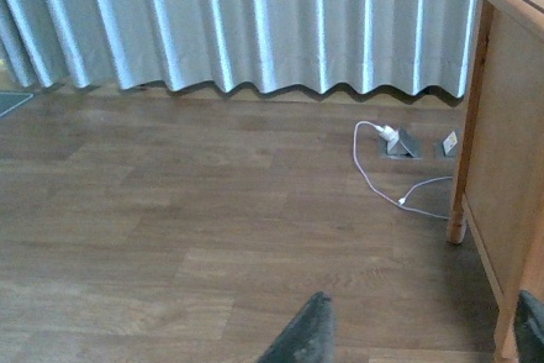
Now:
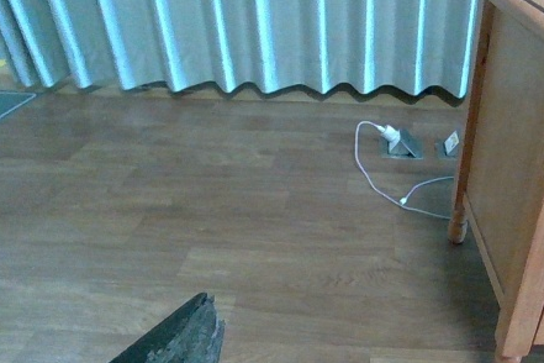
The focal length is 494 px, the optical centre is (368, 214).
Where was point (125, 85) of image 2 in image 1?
[123, 85]
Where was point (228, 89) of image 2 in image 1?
[227, 89]
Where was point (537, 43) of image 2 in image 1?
[536, 44]
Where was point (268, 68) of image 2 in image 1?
[266, 68]
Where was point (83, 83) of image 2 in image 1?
[81, 83]
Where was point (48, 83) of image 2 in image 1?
[46, 83]
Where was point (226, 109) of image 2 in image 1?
[224, 109]
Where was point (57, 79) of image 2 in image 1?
[55, 79]
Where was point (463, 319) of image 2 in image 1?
[462, 319]
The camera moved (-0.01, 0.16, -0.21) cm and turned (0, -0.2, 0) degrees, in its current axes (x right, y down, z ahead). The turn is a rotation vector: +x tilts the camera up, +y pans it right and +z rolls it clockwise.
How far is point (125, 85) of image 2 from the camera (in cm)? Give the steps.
Match in image 1: (123, 85)
Lens distortion: small
With the camera's turn undone = (123, 85) rotated by (0, 0.2, 0) degrees = (125, 85)
Disparity in x = 125 − 125 = 0 px, too small to triangulate
Estimated depth ≈ 163.8 cm
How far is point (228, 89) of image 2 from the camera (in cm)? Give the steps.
Match in image 1: (227, 89)
Lens distortion: small
With the camera's turn undone = (227, 89) rotated by (0, 0.2, 0) degrees = (229, 89)
Disparity in x = 229 − 228 = 1 px, too small to triangulate
Estimated depth ≈ 164.9 cm
